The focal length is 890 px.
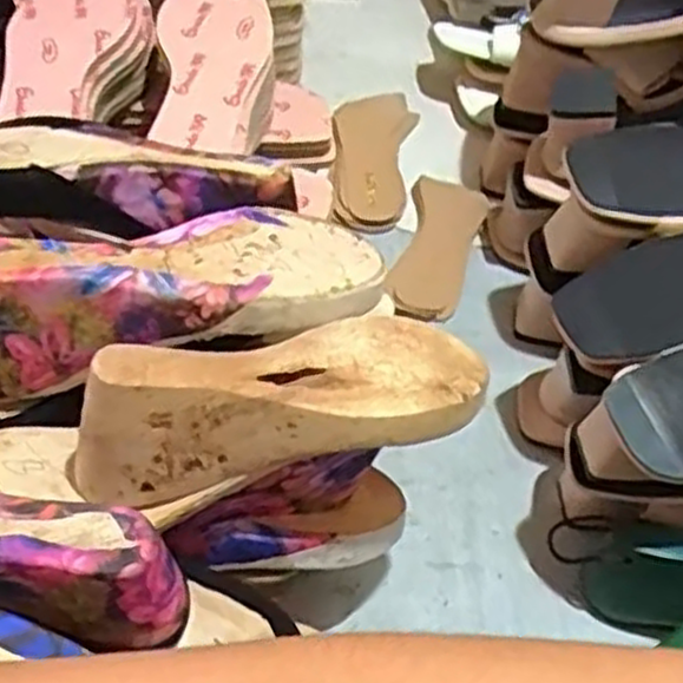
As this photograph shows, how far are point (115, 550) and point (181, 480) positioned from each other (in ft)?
0.311

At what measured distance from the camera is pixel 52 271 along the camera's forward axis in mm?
470

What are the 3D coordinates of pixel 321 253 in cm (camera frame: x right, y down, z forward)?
(-1.3, -4.6, 50.4)

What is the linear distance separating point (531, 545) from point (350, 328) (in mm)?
259

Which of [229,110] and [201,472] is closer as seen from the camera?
[201,472]

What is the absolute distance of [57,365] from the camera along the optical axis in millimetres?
491

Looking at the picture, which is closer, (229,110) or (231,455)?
(231,455)

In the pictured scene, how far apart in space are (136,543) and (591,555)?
344 millimetres

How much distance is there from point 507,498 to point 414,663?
448 millimetres

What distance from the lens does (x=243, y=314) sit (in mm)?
463

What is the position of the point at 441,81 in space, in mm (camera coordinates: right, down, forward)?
(98, -258, 983)

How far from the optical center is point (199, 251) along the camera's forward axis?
0.488 metres

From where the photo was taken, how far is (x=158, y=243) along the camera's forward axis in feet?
1.626

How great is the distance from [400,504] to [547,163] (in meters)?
0.350

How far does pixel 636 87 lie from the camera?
2.530ft

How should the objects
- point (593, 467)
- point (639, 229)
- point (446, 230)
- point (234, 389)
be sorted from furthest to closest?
point (446, 230), point (639, 229), point (593, 467), point (234, 389)

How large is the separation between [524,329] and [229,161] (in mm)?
340

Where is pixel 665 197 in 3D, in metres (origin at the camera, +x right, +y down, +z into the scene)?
(0.224, -0.095, 0.673)

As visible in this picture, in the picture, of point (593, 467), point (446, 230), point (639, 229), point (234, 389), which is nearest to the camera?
point (234, 389)

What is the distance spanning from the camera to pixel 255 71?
0.670 metres

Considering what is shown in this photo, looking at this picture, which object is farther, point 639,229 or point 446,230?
point 446,230

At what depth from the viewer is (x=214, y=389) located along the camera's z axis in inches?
17.27

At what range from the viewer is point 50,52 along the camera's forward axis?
0.655m
